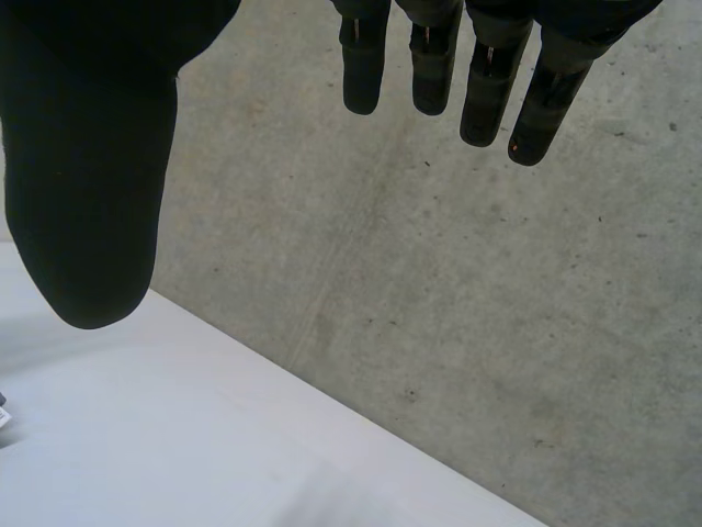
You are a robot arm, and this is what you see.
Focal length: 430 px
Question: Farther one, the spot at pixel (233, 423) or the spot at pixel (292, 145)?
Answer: The spot at pixel (292, 145)

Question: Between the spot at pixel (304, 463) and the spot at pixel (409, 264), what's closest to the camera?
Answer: The spot at pixel (304, 463)

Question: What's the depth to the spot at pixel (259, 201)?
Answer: About 78.1 cm

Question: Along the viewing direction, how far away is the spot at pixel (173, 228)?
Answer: About 84.1 cm

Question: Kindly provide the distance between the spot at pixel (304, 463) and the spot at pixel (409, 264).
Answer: About 33.4 cm

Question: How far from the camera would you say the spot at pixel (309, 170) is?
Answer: About 74.9 cm

